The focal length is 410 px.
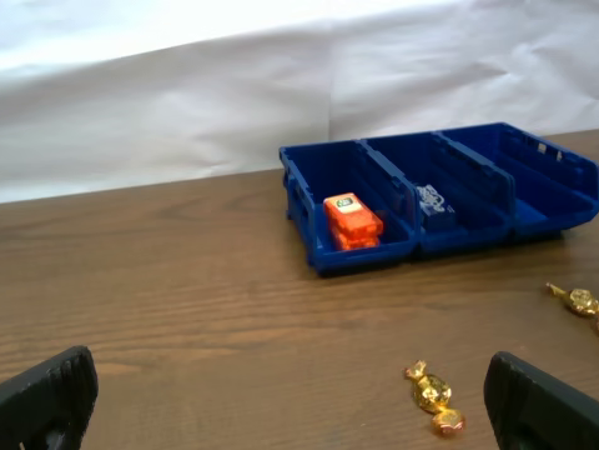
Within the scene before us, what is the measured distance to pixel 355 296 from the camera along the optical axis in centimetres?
37.3

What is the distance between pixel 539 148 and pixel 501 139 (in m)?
0.062

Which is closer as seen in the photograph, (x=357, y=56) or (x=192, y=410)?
(x=192, y=410)

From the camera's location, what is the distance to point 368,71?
58.6 cm

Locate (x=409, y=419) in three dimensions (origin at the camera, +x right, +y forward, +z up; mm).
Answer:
(73, 268, -128)

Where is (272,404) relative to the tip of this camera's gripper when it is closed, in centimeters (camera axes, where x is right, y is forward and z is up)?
(-1.5, 18.3, -8.8)

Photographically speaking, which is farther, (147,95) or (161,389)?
(147,95)

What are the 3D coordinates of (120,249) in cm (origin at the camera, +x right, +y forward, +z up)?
(-20.4, 45.1, -2.8)

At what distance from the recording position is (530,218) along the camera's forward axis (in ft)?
1.546

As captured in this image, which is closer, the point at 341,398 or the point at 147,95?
the point at 341,398

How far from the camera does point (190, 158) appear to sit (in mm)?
592

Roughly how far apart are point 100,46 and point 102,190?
20.0cm

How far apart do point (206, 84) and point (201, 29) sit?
2.67 inches

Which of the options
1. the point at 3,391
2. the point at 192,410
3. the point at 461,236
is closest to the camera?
the point at 3,391

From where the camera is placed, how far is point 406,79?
23.85 inches

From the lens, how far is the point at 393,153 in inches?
20.19

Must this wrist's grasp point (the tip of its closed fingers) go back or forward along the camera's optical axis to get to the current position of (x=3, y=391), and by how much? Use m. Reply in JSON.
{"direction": "back", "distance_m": 0.024}

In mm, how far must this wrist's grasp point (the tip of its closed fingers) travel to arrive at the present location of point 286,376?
217

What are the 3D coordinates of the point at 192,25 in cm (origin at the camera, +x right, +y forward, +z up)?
(-13.6, 50.7, 25.3)

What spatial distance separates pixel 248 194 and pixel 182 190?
0.100 meters

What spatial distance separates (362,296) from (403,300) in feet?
0.120

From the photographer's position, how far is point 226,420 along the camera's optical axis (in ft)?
0.884

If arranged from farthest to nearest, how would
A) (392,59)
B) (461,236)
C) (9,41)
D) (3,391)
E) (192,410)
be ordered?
(392,59)
(9,41)
(461,236)
(192,410)
(3,391)

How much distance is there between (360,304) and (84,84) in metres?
0.443

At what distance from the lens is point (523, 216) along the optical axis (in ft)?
1.561

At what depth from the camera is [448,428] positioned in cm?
25.4

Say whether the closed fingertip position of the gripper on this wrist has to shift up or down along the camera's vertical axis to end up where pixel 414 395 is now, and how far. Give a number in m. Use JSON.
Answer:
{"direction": "down", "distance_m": 0.082}
